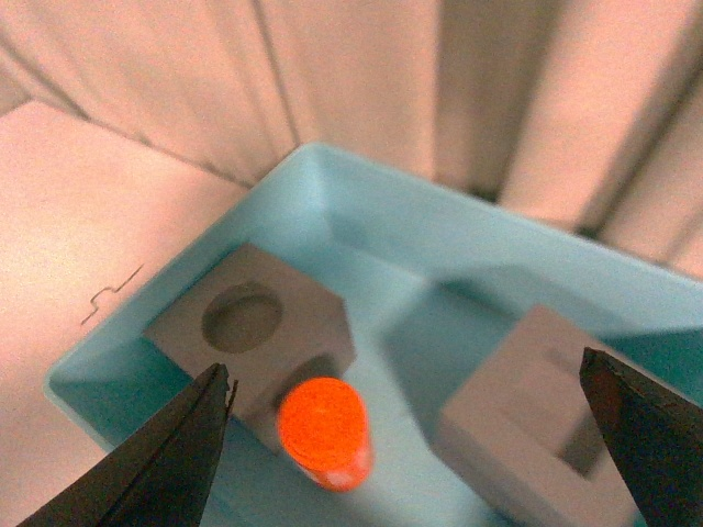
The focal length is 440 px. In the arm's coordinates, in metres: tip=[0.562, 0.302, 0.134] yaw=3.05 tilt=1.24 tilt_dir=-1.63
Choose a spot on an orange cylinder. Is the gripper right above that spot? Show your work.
Orange cylinder: at (323, 422)
Spot straight below the gripper: below the picture
Offset right in the picture ≈ -0.030 m
Offset up in the picture ≈ 0.033 m
Picture right, in the arm's axes = (cos(yaw), sin(yaw)) = (cos(3.05), sin(3.05)) = (-0.996, 0.091)
Picture up, in the arm's axes = (-sin(yaw), cos(yaw)) = (-0.091, -0.996)
Move = offset right × picture right + offset up × picture up = -0.030 × (-0.996, 0.091) + 0.033 × (-0.091, -0.996) = (0.027, -0.036) m
Target = tip + move = (0.562, 0.302) + (0.027, -0.036) = (0.589, 0.266) m
Distance to move = √(0.027² + (-0.036)²) = 0.045 m
Lined up (within 0.02 m)? 0.045 ≥ 0.02, so no
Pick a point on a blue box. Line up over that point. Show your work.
Blue box: at (435, 269)
Spot straight below the gripper: below the picture
Offset right in the picture ≈ 0.042 m
Offset up in the picture ≈ 0.168 m
Picture right, in the arm's axes = (cos(yaw), sin(yaw)) = (cos(3.05), sin(3.05)) = (-0.996, 0.091)
Picture up, in the arm's axes = (-sin(yaw), cos(yaw)) = (-0.091, -0.996)
Move = offset right × picture right + offset up × picture up = 0.042 × (-0.996, 0.091) + 0.168 × (-0.091, -0.996) = (-0.057, -0.164) m
Target = tip + move = (0.562, 0.302) + (-0.057, -0.164) = (0.505, 0.138) m
Distance to move = √((-0.057)² + (-0.164)²) = 0.174 m
Already lined up (within 0.02 m)? 0.174 ≥ 0.02, so no
